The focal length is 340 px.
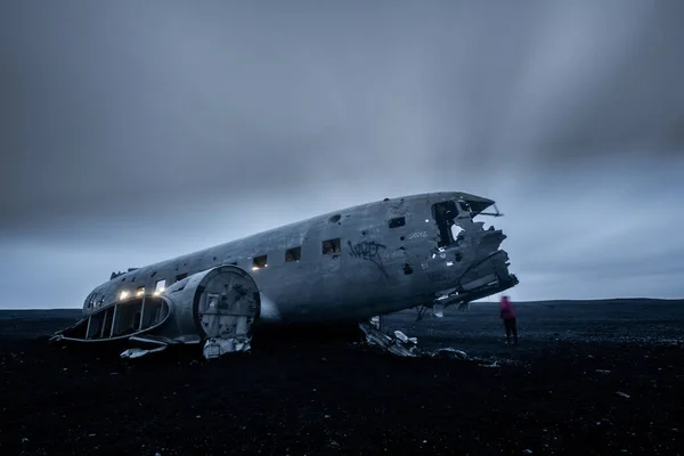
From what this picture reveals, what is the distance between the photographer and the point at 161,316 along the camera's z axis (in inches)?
512

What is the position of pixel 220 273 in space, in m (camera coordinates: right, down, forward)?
(-4.67, 1.73, 12.99)

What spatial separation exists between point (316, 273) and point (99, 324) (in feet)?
34.7

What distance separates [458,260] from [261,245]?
9.31 m

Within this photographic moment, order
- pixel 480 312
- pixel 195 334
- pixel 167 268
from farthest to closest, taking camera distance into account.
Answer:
pixel 480 312, pixel 167 268, pixel 195 334

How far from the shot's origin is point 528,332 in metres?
23.7

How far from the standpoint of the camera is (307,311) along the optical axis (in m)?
14.3

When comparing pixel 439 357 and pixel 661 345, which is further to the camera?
pixel 661 345

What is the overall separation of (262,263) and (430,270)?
311 inches

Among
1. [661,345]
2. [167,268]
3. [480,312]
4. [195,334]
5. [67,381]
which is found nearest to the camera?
[67,381]

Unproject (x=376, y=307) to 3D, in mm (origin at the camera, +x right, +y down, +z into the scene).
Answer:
(1362, 3103, 13219)

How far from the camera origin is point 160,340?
12.4 m

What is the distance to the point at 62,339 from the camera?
53.8 feet

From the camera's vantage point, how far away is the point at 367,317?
538 inches

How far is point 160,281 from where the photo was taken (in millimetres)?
19766

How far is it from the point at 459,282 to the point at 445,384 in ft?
13.8

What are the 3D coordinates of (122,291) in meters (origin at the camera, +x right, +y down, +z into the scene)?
(-14.23, 4.10, 21.89)

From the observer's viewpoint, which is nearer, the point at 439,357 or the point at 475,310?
the point at 439,357

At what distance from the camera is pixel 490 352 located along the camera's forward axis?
562 inches

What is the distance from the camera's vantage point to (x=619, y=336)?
18.9 meters

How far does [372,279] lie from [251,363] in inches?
206

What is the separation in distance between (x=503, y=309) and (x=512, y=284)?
236 inches

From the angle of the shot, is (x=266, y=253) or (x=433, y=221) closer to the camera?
(x=433, y=221)
